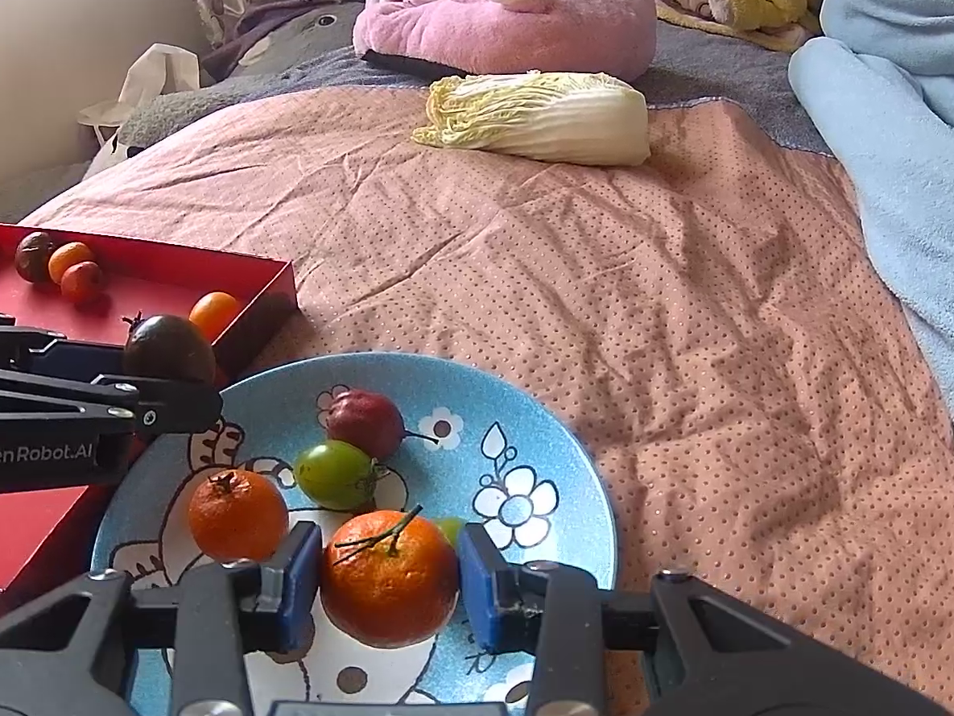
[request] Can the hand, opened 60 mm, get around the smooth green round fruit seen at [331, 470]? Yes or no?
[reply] Yes
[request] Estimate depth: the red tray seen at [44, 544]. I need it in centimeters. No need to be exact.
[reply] It's about 21 cm away.
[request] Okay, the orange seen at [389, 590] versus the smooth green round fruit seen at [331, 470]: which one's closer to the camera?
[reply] Looks like the orange.
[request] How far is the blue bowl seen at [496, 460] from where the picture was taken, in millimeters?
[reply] It's roughly 263 mm from the lens.
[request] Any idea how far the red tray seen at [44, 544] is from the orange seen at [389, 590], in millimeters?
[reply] approx 160 mm
